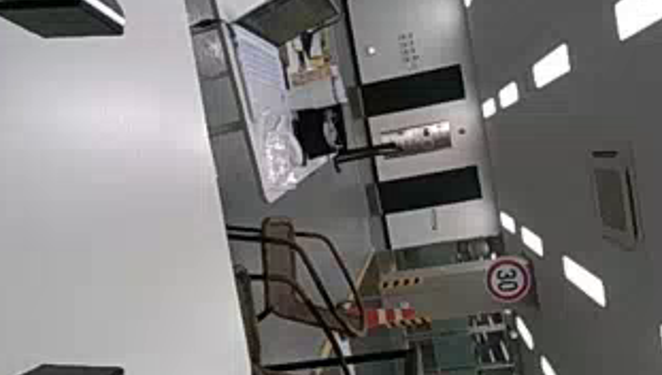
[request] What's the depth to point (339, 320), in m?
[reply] roughly 1.78 metres
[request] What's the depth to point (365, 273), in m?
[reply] roughly 7.48 metres
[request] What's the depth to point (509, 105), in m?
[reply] roughly 7.16 metres
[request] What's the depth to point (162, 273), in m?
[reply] roughly 0.51 metres
